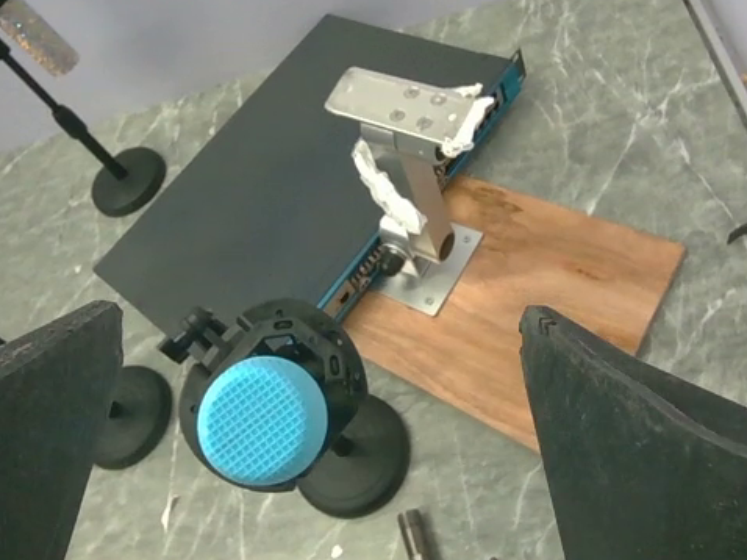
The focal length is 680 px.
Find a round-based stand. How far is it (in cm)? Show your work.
Pixel: (352, 481)
Opposite edges: (325, 512), (402, 419)
Size in pixels = √((402 - 325)² + (512 - 419)²) = 121 px
Actual size ≈ 10.3 cm
Distance from the camera = focal length · actual size / size in pixels = 680 · 10.3 / 121 = 57.9 cm
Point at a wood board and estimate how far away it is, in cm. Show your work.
Pixel: (563, 260)
Opposite edges: (453, 406), (561, 207)
Size in pixels = √((561 - 453)² + (406 - 207)²) = 226 px
Actual size ≈ 22.0 cm
Distance from the camera = focal length · actual size / size in pixels = 680 · 22.0 / 226 = 66.2 cm
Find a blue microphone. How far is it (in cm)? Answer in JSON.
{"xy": [288, 429], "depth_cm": 21.7}
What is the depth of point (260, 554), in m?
0.593
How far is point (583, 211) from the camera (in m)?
0.664
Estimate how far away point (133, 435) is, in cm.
68.8
